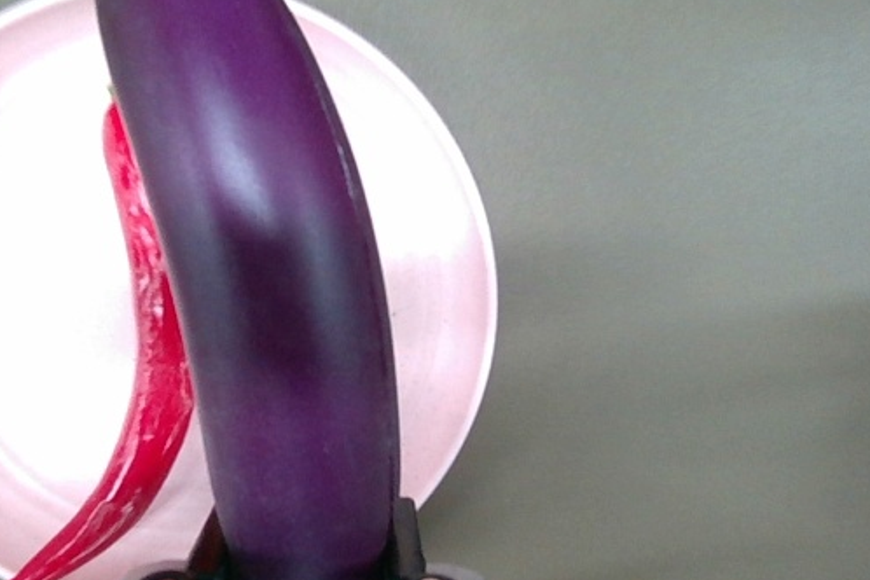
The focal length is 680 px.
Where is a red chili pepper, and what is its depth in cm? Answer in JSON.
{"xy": [159, 411], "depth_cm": 17.6}
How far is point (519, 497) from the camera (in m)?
0.246
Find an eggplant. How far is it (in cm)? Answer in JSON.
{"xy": [220, 91], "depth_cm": 9.2}
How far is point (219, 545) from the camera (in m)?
0.134
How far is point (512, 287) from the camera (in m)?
0.240
